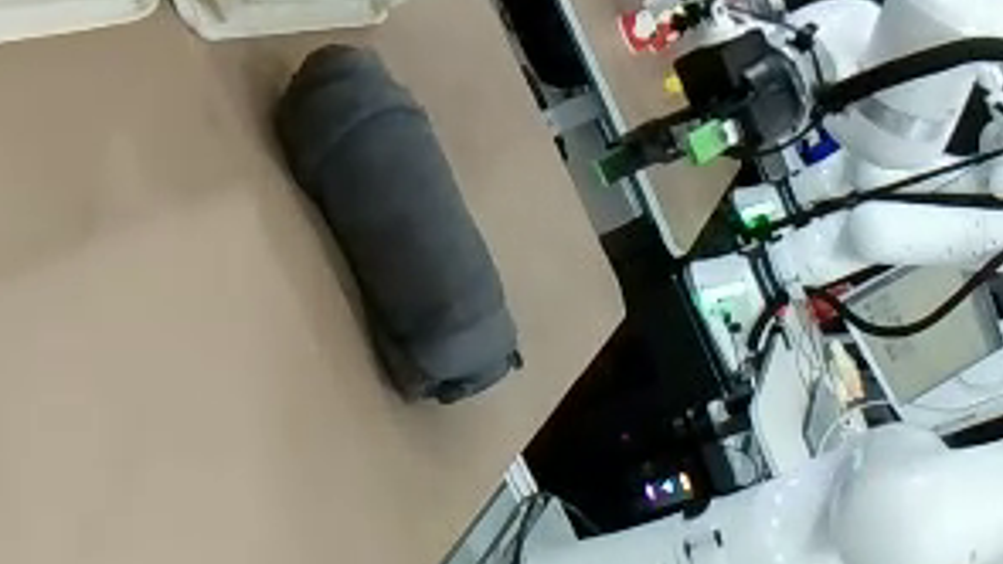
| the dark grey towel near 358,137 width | 7.2 centimetres |
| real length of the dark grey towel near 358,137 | 21.4 centimetres |
